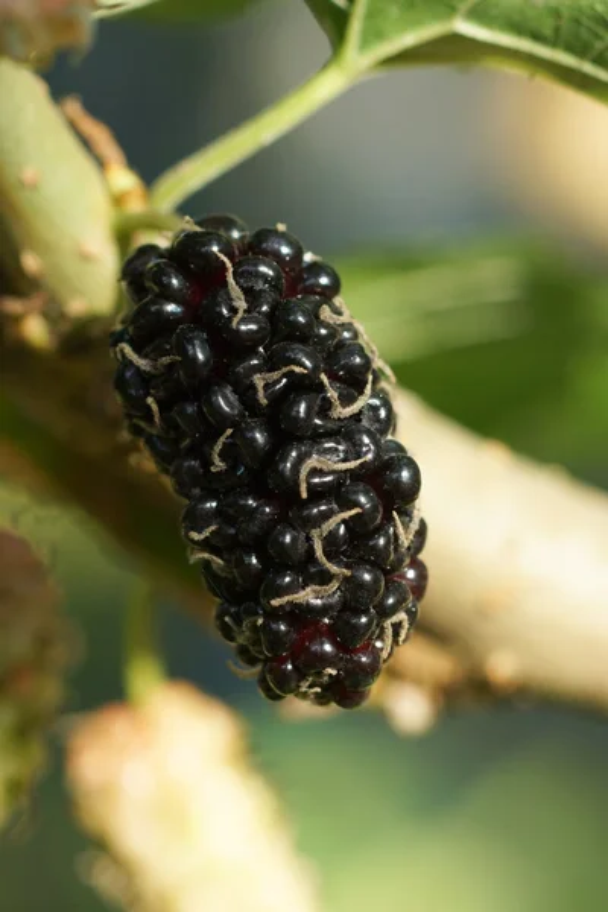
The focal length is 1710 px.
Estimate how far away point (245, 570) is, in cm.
9.0
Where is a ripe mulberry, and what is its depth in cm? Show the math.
Location: (275, 453)
Edges: (198, 221), (362, 699)
Size in the image = sqrt((362 - 198)^2 + (699 - 221)^2) = 505 px
Actual size: about 2.7 cm
Depth = focal length * actual size / size in the image = 1710 * 2.7 / 505 = 9.1 cm
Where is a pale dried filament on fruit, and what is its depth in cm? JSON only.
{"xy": [361, 332], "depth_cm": 9.4}
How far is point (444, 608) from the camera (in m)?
0.116
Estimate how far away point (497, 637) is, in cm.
11.9
